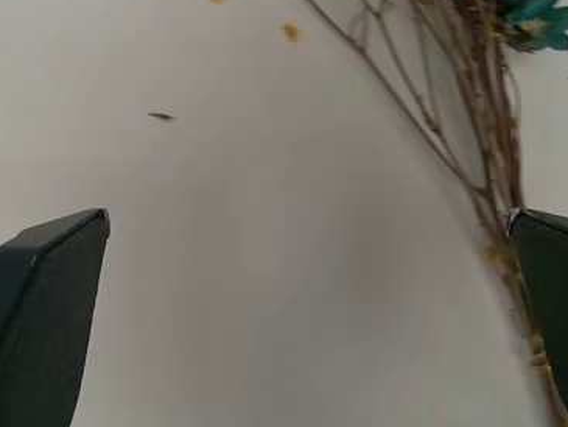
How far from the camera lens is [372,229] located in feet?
0.694

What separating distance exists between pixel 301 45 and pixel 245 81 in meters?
0.028

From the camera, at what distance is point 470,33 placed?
21.5cm

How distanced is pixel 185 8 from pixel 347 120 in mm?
76

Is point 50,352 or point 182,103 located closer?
point 50,352

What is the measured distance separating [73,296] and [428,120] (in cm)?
17.0

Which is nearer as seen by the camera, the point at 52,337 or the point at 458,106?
the point at 52,337

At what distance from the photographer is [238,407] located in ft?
0.593

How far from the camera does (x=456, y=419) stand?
0.633 feet

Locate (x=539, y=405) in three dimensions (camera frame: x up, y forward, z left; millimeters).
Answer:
(-60, 198, -79)

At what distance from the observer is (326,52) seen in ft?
0.769

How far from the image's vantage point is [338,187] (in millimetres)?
215

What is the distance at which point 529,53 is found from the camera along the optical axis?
0.247m

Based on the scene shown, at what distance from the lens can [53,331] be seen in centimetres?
7.7

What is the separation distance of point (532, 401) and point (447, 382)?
1.09 inches

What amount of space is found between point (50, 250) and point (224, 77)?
0.156 metres

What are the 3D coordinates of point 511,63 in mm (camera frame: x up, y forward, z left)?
(60, 244, -89)

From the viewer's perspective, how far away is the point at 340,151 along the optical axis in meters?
0.220

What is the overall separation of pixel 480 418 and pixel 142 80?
159 mm

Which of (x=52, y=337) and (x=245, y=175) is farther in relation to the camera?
(x=245, y=175)

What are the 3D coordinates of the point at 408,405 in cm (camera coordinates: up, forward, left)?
(-5.9, 19.2, -3.8)
